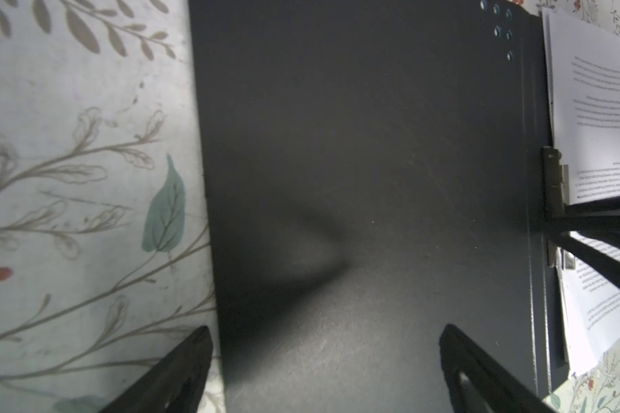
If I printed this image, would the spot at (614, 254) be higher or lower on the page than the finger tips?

higher

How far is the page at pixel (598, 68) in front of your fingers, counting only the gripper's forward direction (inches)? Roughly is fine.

about 9 in

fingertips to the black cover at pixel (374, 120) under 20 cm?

yep

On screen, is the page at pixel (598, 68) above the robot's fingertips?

yep

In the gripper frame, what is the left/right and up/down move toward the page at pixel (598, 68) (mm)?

right 292 mm and up 99 mm

